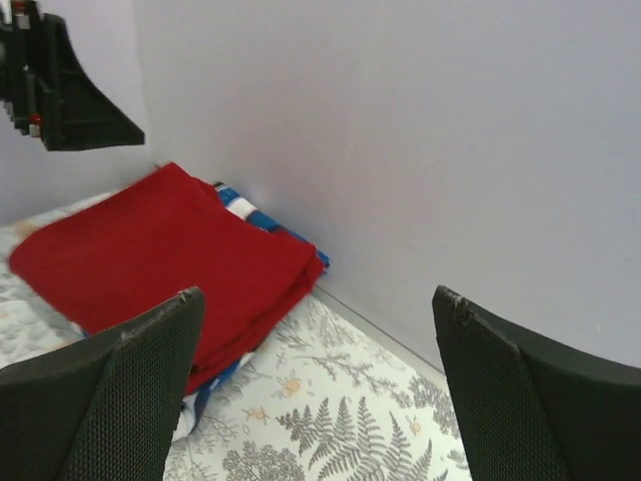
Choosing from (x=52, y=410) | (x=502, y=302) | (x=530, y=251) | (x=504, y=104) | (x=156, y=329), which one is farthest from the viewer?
(x=502, y=302)

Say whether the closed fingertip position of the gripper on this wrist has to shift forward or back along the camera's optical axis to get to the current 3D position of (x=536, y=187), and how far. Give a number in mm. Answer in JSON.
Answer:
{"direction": "forward", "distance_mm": 165}

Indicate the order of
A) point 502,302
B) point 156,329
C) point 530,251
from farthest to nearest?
point 502,302 → point 530,251 → point 156,329

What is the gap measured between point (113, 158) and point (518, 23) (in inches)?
23.07

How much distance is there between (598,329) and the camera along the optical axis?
1.071ft

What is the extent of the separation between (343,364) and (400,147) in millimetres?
229

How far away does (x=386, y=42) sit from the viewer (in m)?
0.343

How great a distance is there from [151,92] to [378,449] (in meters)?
0.577

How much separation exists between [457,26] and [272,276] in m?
0.265

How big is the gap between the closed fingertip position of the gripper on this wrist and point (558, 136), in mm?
247

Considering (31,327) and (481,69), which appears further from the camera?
(31,327)

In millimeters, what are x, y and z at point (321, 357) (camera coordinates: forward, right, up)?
(419, 0, -120)

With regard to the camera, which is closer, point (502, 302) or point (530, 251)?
point (530, 251)

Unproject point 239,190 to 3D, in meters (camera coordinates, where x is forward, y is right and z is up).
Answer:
(0.556, -0.114, 0.076)

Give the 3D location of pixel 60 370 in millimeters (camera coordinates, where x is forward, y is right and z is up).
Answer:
(74, -49, -24)

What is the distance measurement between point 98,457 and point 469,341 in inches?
3.83

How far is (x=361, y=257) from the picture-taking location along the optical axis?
46.4 cm

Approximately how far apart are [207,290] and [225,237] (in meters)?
0.080

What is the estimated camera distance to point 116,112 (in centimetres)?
34.8

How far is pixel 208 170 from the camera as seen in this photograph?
0.583 m

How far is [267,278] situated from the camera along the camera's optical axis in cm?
38.4

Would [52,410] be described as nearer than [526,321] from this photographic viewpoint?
Yes

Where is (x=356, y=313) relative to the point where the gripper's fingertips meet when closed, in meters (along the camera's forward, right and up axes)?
(0.353, 0.046, -0.068)

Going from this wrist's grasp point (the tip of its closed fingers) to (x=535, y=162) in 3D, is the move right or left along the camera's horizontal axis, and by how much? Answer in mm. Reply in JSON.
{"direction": "right", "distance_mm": 170}

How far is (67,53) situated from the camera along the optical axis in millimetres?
298

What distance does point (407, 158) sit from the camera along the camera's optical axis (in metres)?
0.378

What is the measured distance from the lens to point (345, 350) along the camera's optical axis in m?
0.431
